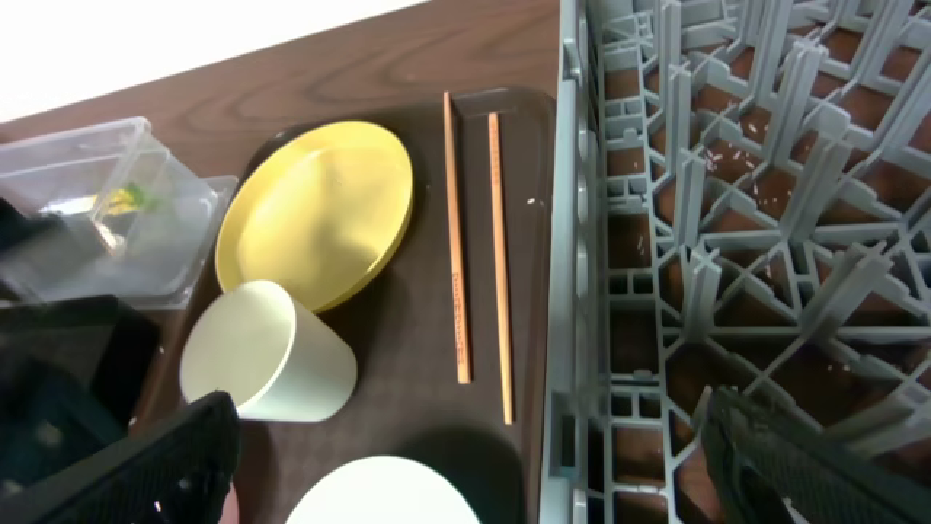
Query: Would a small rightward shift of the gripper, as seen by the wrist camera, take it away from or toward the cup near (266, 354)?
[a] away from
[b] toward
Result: a
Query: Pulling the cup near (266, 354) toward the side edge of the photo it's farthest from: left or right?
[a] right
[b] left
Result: a
